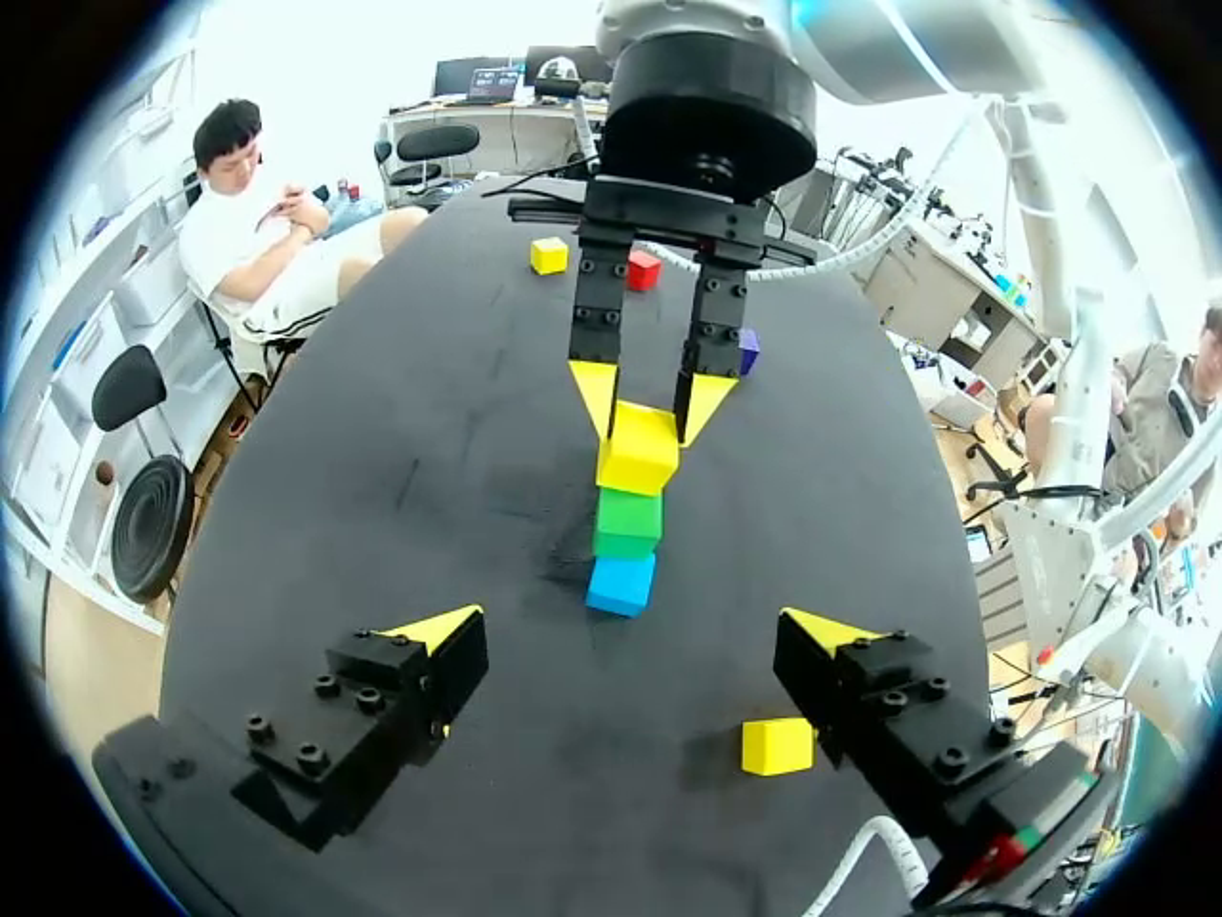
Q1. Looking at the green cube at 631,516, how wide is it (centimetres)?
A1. 3.1 cm.

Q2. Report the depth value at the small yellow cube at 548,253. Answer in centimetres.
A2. 37.0 cm.

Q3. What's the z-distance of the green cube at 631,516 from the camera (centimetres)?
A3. 19.0 cm.

